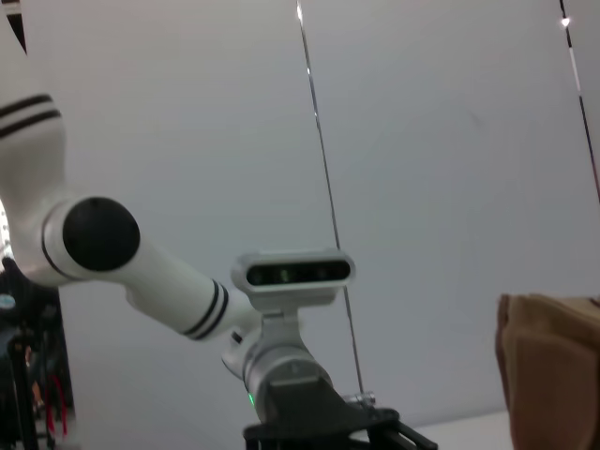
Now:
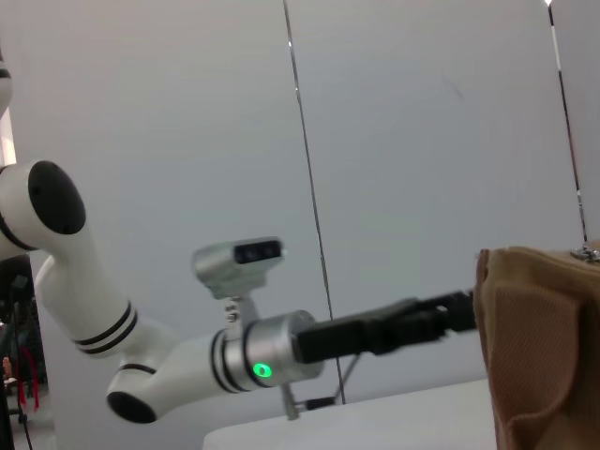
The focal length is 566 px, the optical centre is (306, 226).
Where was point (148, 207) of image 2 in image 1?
[172, 240]
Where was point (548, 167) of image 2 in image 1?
[572, 193]
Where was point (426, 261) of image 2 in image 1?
[449, 290]
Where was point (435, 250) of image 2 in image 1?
[458, 279]
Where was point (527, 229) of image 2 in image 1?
[552, 256]
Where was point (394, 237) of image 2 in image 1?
[416, 266]
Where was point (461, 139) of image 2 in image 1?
[482, 167]
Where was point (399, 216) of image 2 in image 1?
[421, 245]
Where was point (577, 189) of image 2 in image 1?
out of view
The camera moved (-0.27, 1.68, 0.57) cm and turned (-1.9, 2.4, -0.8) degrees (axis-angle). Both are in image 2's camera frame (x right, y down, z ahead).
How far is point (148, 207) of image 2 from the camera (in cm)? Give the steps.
Match in image 1: (172, 240)
Lens distortion: small
Without the rotation = (172, 240) rotated by (1.9, -2.4, 0.8) degrees = (147, 219)
Parallax in y = 219 - 207 = 12 px
Pixels from centre = 219 - 226 = -7 px
Depth = (focal length * move down - pixels from centre * move ahead) / parallax = (566 * 1.68 - (-7) * 0.57) / 12 = (950.88 - (-3.99)) / 12 = 954.87 / 12 = 79.6 cm
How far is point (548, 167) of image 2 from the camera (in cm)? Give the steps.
Match in image 1: (572, 193)
Lens distortion: small
Without the rotation = (572, 193) rotated by (1.9, -2.4, 0.8) degrees = (545, 178)
Parallax in y = 178 - 167 = 11 px
Pixels from centre = 178 - 226 = -48 px
Depth = (focal length * move down - pixels from centre * move ahead) / parallax = (566 * 1.68 - (-48) * 0.57) / 11 = (950.88 - (-27.36)) / 11 = 978.24 / 11 = 88.9 cm
